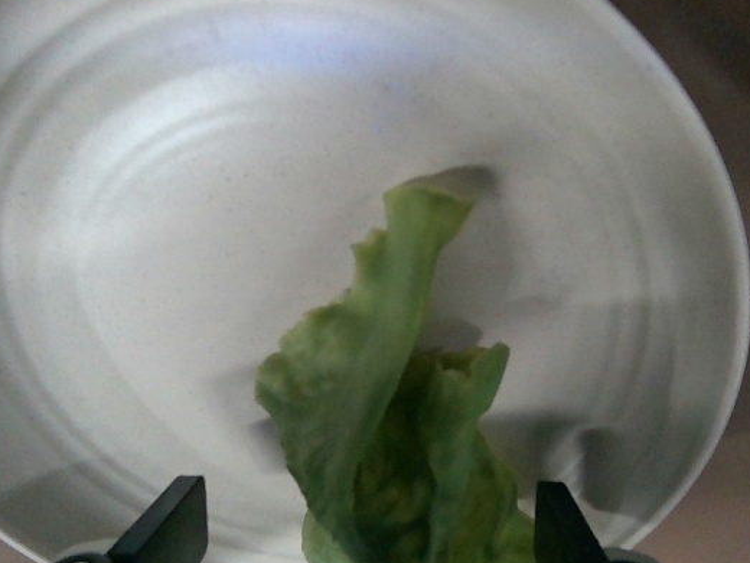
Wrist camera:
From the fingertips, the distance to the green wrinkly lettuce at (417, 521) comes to 4.8 cm.
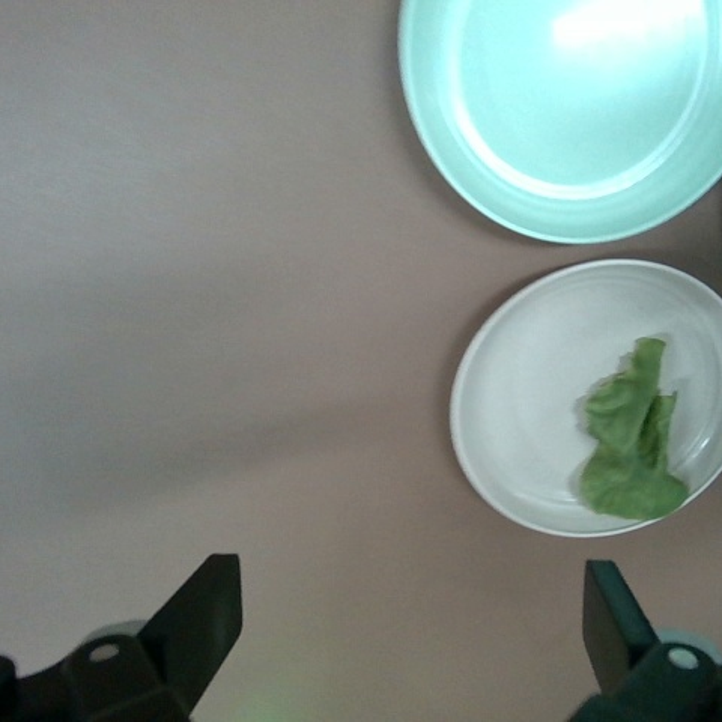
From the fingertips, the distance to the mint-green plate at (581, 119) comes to 27.1 cm.
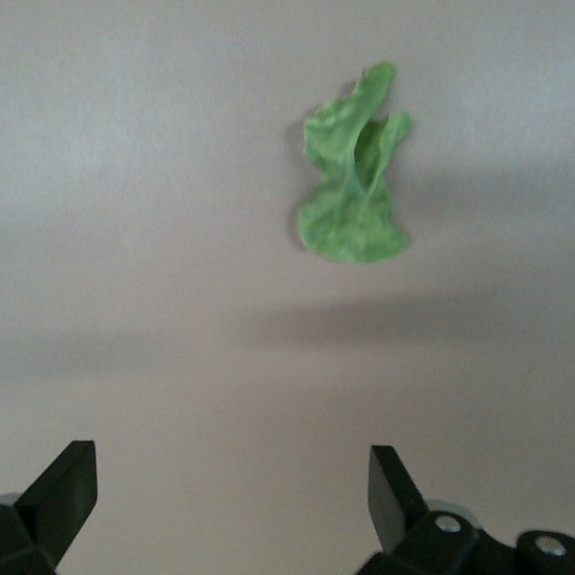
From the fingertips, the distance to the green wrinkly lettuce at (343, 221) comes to 18.8 cm.
